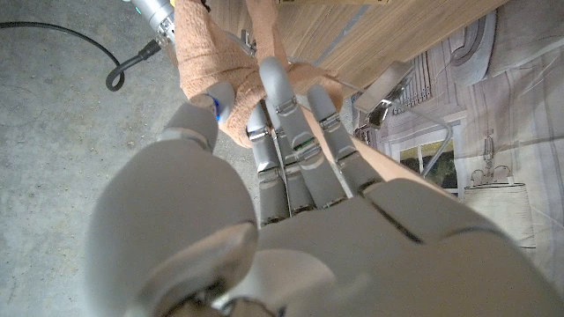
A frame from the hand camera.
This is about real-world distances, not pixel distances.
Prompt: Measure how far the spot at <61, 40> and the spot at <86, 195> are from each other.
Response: 467 mm

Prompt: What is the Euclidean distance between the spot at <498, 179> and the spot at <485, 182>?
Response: 26 mm

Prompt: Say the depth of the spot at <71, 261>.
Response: 603 mm

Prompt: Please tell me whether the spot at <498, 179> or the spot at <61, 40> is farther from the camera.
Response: the spot at <61, 40>

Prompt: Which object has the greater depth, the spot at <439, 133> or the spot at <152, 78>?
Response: the spot at <152, 78>

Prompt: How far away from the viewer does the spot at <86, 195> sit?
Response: 626 mm

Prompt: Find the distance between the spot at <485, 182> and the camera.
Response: 434 mm

